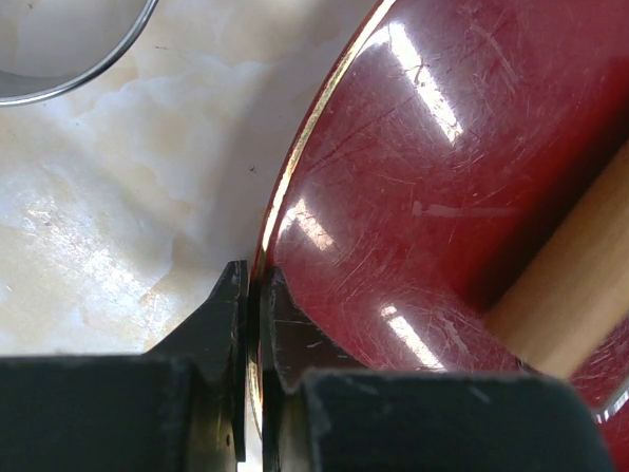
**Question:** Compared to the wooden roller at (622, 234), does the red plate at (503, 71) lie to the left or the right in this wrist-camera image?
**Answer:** left

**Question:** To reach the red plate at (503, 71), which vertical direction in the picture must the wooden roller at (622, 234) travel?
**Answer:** up

